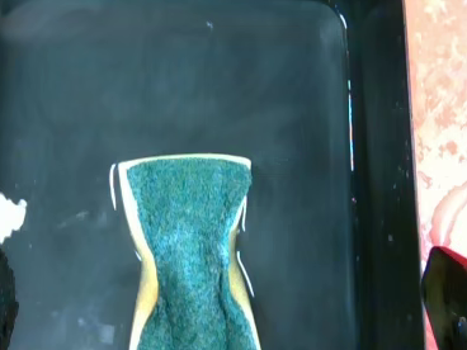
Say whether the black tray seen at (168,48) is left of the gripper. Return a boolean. True
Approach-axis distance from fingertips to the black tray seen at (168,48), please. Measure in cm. 12.0 cm more.
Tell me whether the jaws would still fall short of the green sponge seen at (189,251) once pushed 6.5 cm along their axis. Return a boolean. False
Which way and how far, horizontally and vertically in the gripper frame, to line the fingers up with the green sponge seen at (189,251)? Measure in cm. Go 1.0 cm left and 3.9 cm down.
